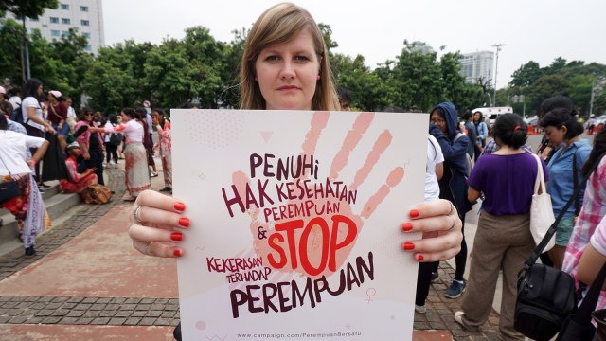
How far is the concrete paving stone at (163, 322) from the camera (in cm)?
302.3
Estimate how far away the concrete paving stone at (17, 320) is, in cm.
302.1
